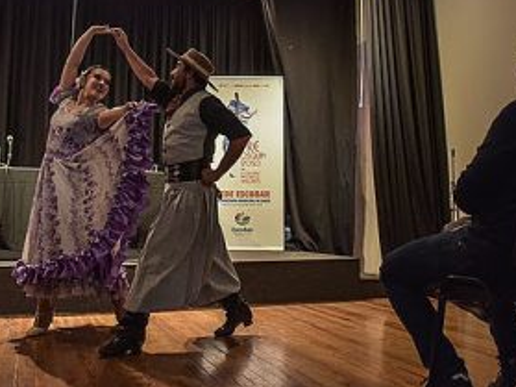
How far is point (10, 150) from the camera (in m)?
5.699
